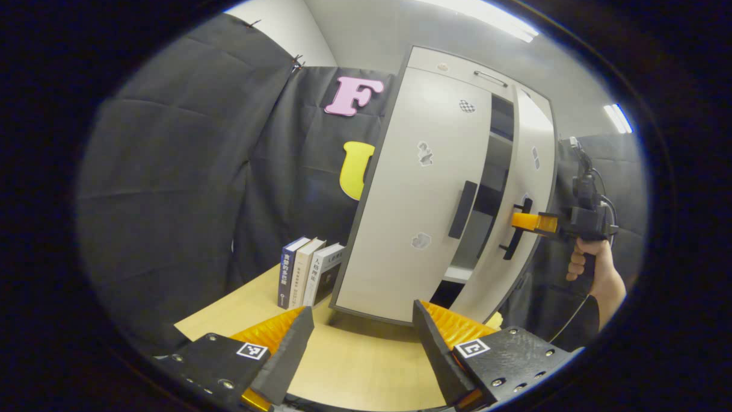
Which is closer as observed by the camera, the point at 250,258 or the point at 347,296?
the point at 347,296

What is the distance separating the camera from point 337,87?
1.015 meters

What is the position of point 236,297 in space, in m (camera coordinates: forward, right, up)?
(0.573, -0.532, -0.427)

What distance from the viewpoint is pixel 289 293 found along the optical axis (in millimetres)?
615

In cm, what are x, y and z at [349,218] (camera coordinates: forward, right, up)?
(107.8, -9.1, -7.9)

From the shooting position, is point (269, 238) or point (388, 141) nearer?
point (388, 141)

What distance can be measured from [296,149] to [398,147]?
77.5 centimetres

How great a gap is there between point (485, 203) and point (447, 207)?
403 mm

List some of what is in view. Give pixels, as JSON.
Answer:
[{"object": "pale wooden table", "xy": [361, 365]}, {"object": "shoe cabinet", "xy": [442, 58]}, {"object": "black cloth wall", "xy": [175, 173]}]

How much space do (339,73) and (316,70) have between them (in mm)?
185

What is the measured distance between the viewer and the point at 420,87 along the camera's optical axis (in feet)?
1.460

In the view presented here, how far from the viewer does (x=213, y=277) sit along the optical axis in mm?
787

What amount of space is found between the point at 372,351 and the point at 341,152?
1094mm

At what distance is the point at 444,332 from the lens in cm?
9.0

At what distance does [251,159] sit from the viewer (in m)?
0.989

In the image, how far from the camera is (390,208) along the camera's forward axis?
1.623 feet

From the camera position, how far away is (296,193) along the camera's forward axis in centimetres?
105.5
